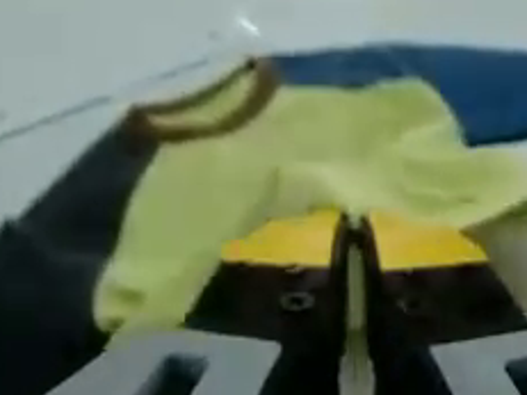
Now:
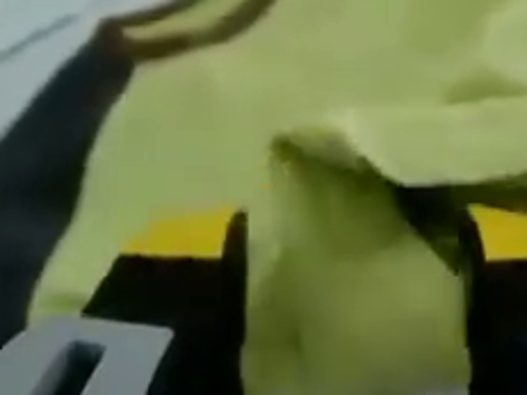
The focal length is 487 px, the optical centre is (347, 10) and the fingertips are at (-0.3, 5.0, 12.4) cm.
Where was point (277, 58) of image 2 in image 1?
[267, 149]
